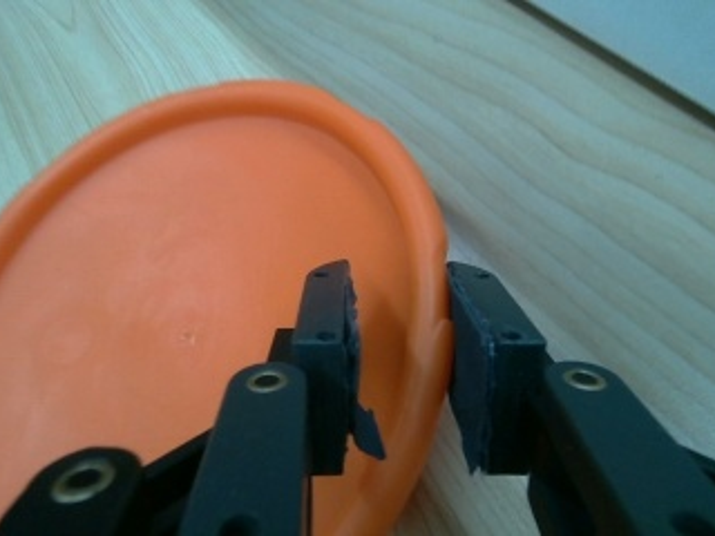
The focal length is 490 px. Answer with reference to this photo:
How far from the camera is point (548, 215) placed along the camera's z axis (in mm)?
138

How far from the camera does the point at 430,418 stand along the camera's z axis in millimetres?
85

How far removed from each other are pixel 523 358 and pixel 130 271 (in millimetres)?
114

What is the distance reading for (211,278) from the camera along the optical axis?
0.429 feet

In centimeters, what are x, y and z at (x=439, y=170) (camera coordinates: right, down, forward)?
(2.5, -3.0, 15.2)

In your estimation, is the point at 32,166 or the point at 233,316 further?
the point at 32,166

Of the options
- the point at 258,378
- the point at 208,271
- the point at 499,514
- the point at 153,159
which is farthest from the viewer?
the point at 153,159

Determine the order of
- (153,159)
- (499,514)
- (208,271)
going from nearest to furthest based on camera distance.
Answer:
(499,514) → (208,271) → (153,159)

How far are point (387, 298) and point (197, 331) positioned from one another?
5.1 cm

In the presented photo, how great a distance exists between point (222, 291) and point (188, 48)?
130 millimetres

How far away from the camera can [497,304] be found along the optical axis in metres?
0.080

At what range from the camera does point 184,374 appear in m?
0.116

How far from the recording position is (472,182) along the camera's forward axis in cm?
14.8

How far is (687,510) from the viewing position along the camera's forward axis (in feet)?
0.147

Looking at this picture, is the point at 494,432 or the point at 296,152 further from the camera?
the point at 296,152

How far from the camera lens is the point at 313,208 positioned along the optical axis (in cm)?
13.1

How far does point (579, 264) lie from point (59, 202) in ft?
0.532

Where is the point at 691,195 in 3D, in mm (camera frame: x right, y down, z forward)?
(92, -20, 132)

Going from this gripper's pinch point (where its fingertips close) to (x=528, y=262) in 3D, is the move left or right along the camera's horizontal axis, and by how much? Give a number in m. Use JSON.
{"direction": "right", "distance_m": 0.038}

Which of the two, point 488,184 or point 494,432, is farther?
point 488,184

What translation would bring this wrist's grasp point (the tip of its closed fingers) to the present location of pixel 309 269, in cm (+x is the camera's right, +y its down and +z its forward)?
(-2.1, -0.6, 1.0)

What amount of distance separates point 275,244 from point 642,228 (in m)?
0.099

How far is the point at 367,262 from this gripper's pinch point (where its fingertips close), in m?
0.011

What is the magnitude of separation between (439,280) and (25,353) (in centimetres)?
11.3

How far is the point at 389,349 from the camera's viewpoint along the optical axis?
0.099 meters

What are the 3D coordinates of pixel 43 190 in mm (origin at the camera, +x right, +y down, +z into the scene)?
(-102, -25, 157)

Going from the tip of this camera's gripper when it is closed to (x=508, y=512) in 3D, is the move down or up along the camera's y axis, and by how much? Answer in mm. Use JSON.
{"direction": "down", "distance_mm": 48}
